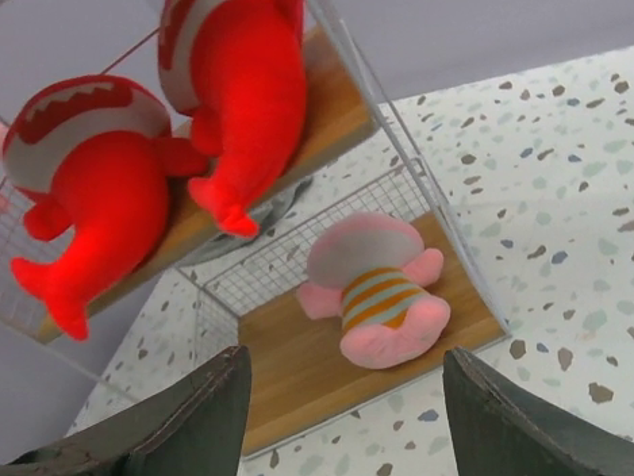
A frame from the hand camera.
(1) Say whether the arm needs to shift left or right to align with the pink toy near x=372, y=267.
[a] left
[b] right
Solution: b
(2) Give the distance from the end effector fingertips to the bottom board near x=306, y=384.
[a] 0.763 m
[b] 0.407 m
Solution: b
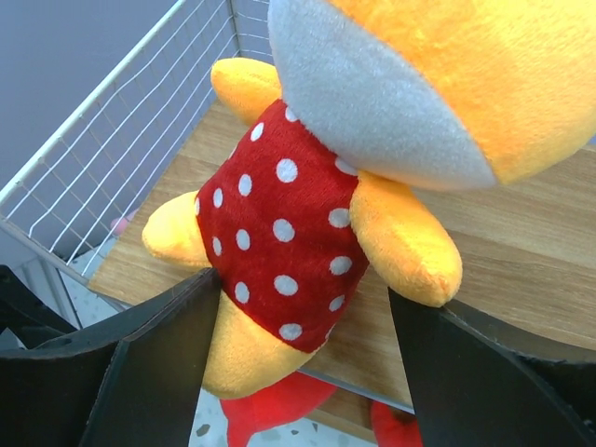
(3) Say whether the arm needs to shift left or right to align with the toy near x=387, y=97.
[a] left
[b] right
Solution: b
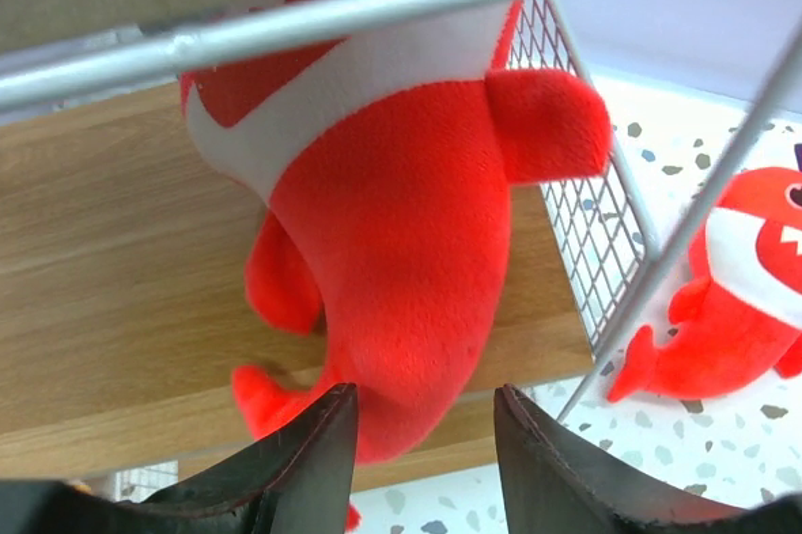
(4) Say whether the arm needs to shift left or right to align with the toy near x=772, y=250.
[a] right
[b] left
Solution: a
